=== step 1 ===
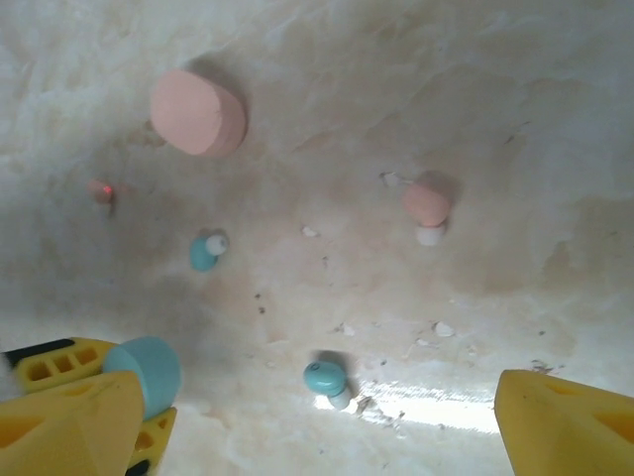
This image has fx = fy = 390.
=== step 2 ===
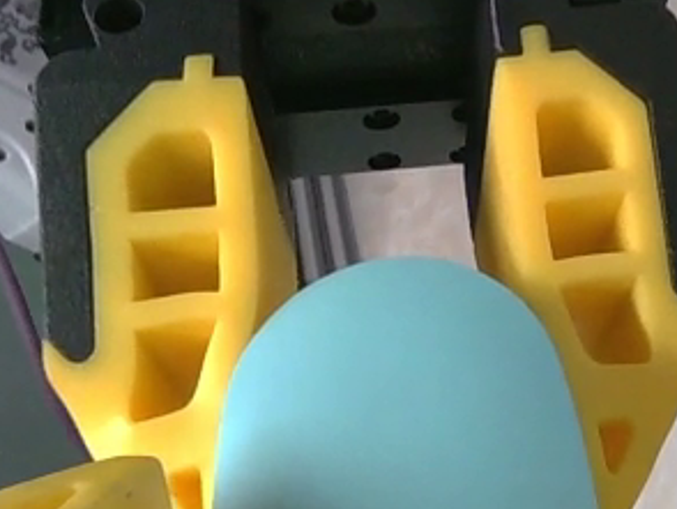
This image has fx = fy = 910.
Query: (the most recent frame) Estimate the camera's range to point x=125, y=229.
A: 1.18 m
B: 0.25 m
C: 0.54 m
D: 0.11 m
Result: D
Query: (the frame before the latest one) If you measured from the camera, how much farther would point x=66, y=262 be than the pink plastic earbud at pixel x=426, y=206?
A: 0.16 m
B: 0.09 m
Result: A
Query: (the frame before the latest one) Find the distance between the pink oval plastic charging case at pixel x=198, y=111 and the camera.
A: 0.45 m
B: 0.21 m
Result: B
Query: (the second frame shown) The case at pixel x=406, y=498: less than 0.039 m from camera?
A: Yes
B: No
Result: B
